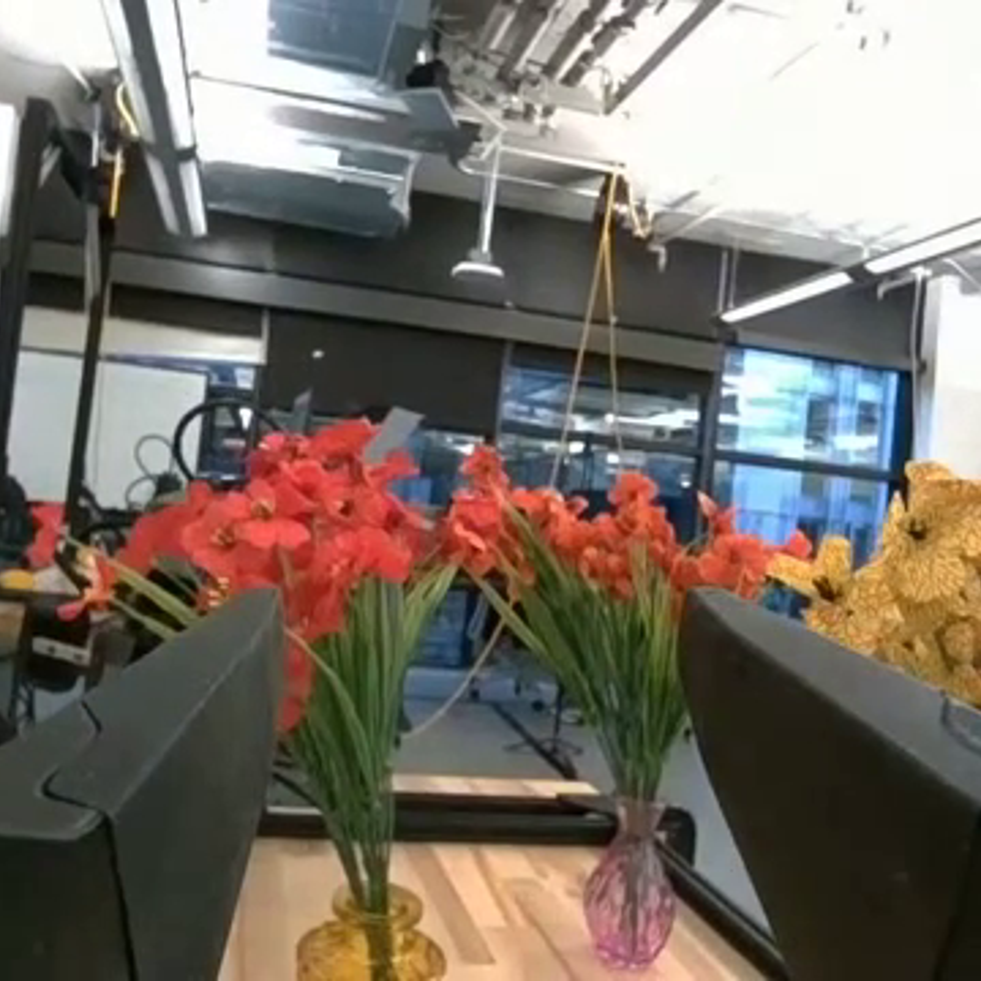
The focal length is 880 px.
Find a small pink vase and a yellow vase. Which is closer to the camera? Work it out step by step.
Small pink vase: pixel (628, 900), depth ≈ 58.3 cm
Yellow vase: pixel (336, 944), depth ≈ 41.6 cm
Depths: 41.6 < 58.3
Closer to the camera: yellow vase
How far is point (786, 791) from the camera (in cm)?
8.2
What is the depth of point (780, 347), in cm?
484.2
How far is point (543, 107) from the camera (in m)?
3.605
